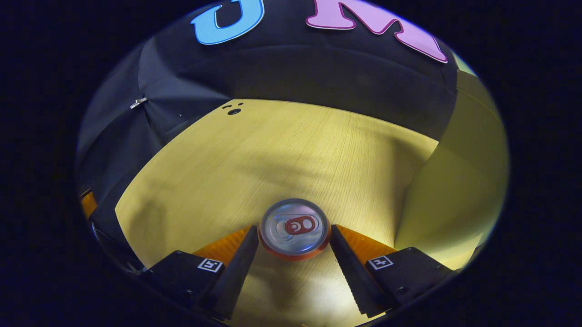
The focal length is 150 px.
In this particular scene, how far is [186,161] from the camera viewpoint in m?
0.353

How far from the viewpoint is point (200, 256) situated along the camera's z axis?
0.066 m

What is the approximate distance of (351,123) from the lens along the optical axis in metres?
0.387

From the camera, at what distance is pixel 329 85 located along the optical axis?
0.367 m

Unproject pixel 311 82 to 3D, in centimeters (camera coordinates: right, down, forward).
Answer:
(6.5, -30.5, 38.1)

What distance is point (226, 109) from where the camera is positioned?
54.4 centimetres

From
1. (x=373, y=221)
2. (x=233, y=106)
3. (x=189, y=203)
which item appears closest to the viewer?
(x=373, y=221)

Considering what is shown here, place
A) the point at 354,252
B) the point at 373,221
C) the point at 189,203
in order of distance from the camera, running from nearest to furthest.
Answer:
the point at 354,252, the point at 373,221, the point at 189,203

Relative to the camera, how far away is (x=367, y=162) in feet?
0.931

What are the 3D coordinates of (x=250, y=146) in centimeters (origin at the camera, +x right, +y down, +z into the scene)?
(-10.0, -6.2, 35.1)

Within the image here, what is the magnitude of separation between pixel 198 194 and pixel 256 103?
460mm

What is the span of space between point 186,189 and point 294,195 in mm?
261

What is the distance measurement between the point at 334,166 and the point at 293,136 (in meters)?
0.139

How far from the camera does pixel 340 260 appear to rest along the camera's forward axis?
0.315 ft

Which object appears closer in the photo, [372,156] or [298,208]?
[298,208]

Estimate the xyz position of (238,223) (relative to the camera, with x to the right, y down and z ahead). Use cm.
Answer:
(-8.8, 10.6, 22.0)

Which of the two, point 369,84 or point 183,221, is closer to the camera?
point 183,221

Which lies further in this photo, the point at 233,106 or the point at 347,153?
the point at 233,106

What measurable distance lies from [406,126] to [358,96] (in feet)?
0.665

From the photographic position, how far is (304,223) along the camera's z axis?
0.337 ft

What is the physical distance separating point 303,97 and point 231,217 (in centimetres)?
47.3

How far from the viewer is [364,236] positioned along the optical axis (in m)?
0.109

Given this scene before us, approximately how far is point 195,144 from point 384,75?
604 millimetres
